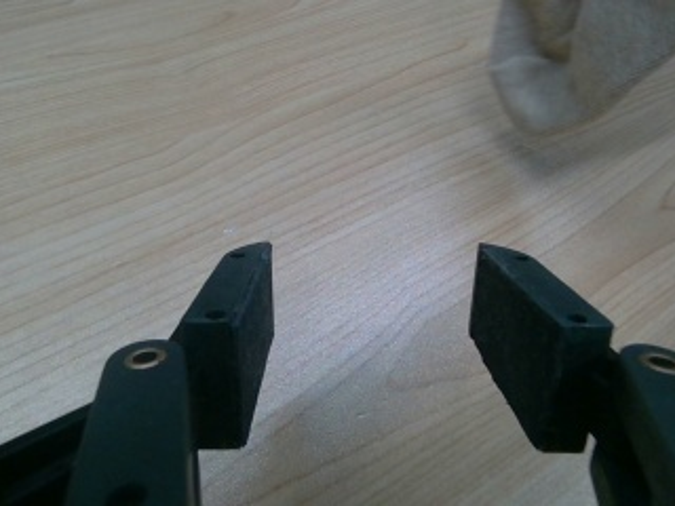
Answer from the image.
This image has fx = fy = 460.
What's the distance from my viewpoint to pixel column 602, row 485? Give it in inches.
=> 2.6
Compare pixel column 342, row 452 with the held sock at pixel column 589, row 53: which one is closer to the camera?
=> pixel column 342, row 452
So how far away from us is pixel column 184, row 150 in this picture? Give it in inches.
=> 7.2
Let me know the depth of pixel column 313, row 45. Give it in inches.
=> 9.3
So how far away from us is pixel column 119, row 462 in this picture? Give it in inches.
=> 1.9
